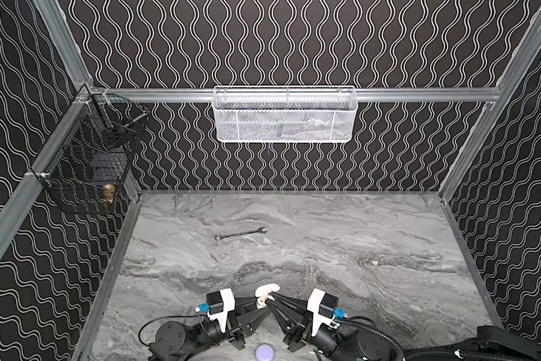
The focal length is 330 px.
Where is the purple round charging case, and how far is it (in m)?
(265, 352), 0.853 m
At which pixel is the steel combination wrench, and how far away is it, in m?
(260, 228), 1.122 m
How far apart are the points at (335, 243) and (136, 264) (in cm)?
64.7
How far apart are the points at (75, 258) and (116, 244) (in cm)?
22.7
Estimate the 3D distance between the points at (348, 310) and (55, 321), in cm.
77.5
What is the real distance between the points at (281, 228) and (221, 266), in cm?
24.6
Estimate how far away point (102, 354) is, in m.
0.862
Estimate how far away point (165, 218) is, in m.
1.149
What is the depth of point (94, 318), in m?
0.971
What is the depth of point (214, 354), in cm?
86.2
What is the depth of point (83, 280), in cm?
94.9
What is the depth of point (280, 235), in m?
1.110
